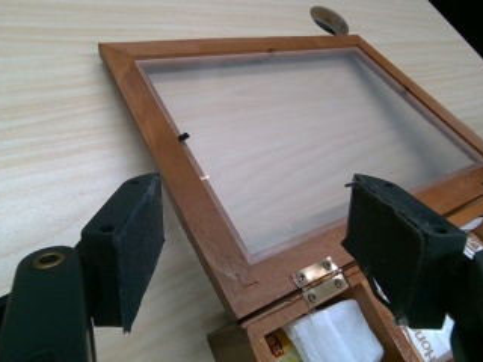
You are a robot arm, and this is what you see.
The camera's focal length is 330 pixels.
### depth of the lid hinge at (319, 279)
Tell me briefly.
Looks like 0.145 meters.

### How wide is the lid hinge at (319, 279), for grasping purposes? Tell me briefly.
Close to 0.015 meters.

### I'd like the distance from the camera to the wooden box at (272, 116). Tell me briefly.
About 0.259 meters from the camera.

